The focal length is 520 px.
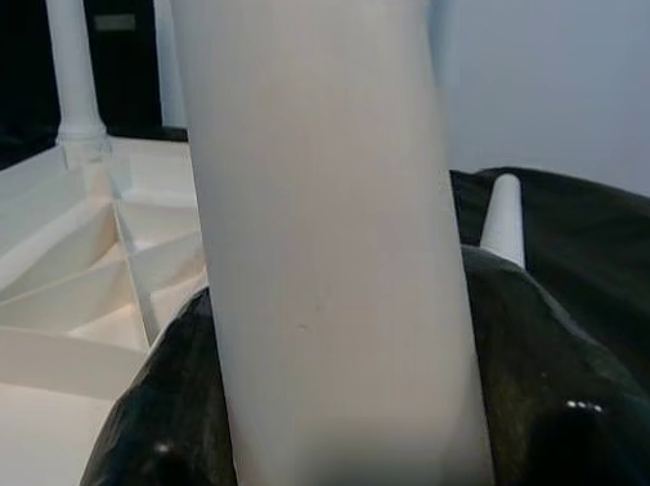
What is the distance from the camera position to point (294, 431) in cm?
6.2

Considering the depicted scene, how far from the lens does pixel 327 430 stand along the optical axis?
6.1 centimetres

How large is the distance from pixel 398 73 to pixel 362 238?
20mm

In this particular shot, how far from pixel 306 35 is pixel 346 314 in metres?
0.03

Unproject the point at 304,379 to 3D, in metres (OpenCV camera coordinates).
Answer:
(-0.002, 0.016, 0.061)

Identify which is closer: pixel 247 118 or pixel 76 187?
pixel 247 118

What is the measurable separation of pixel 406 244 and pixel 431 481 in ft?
0.09

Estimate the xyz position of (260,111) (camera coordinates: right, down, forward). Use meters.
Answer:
(-0.007, -0.015, 0.060)

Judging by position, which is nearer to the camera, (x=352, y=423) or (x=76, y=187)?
(x=352, y=423)

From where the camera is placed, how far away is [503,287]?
0.07 meters

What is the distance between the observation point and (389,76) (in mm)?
62

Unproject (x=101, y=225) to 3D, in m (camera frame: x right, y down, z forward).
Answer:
(-0.169, -0.013, 0.384)

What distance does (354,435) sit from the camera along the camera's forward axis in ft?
0.20

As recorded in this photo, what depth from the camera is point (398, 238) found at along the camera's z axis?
62mm

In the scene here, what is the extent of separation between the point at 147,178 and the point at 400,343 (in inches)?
17.52

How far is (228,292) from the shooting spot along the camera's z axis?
6.5 centimetres

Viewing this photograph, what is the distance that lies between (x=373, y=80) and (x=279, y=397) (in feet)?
0.13

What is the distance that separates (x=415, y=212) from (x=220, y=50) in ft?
0.10

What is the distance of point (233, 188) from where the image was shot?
6.3 centimetres

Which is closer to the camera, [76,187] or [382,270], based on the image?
[382,270]

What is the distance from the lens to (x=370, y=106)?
0.06 meters
